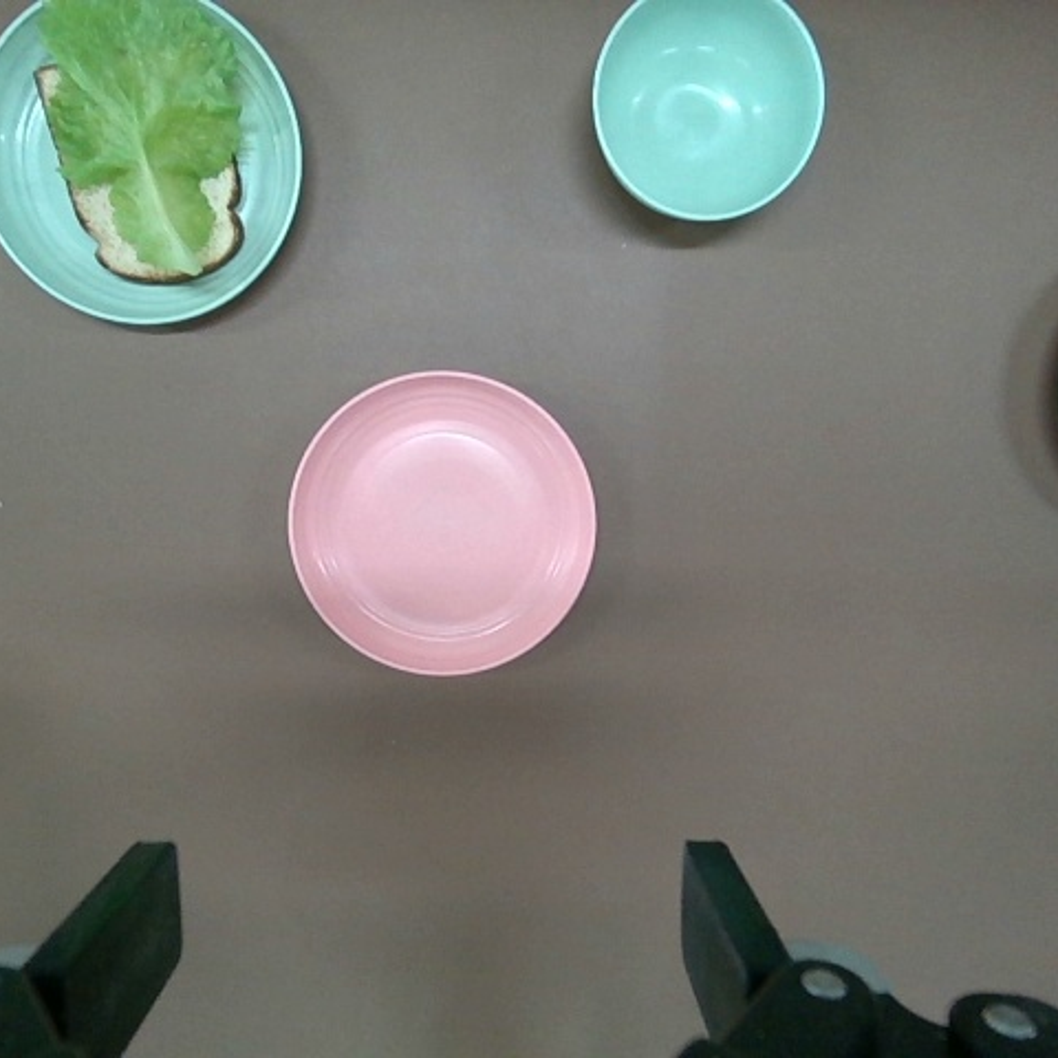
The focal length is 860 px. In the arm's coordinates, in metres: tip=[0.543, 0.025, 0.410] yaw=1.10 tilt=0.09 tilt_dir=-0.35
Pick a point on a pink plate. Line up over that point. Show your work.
Pink plate: at (444, 523)
Where the gripper would land: (465, 519)
Error right in the picture ≈ -0.015 m
Error up in the picture ≈ -0.002 m
Picture right, in the arm's axes = (cos(yaw), sin(yaw)) = (cos(1.10), sin(1.10)) = (0.454, 0.891)
Picture up, in the arm's axes = (-sin(yaw), cos(yaw)) = (-0.891, 0.454)
Move = error right × picture right + error up × picture up = -0.015 × (0.454, 0.891) + (-0.002) × (-0.891, 0.454) = (-0.005, -0.014) m
Goal = tip + move = (0.543, 0.025) + (-0.005, -0.014) = (0.538, 0.011) m
Distance to move = √((-0.005)² + (-0.014)²) = 0.015 m
Lined up to begin with (within 0.02 m)? 0.015 < 0.02, so yes
